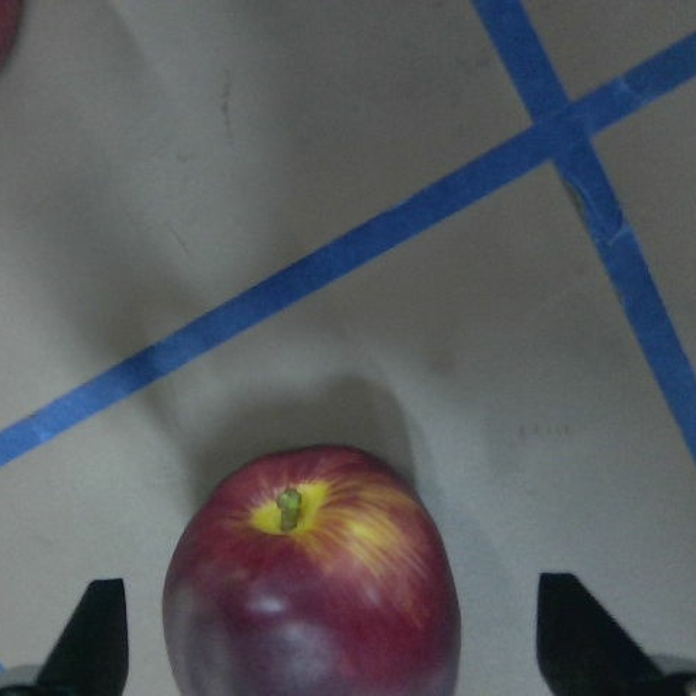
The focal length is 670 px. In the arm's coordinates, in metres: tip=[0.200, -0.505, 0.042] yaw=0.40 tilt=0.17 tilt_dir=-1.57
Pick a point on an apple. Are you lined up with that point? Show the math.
Apple: at (311, 586)
Where the gripper would land: (327, 591)
Offset right in the image ≈ -0.003 m
Offset up in the image ≈ 0.010 m
Image right, in the arm's axes = (cos(yaw), sin(yaw)) = (cos(0.40), sin(0.40)) = (0.921, 0.389)
Image up, in the arm's axes = (-sin(yaw), cos(yaw)) = (-0.389, 0.921)
Move = offset right * image right + offset up * image up = -0.003 * (0.921, 0.389) + 0.010 * (-0.389, 0.921) = (-0.007, 0.008) m
Target = tip + move = (0.200, -0.505) + (-0.007, 0.008) = (0.193, -0.497) m
Length of the move = sqrt((-0.007)^2 + 0.008^2) = 0.011 m
Lined up (within 0.02 m)? 0.011 < 0.02, so yes
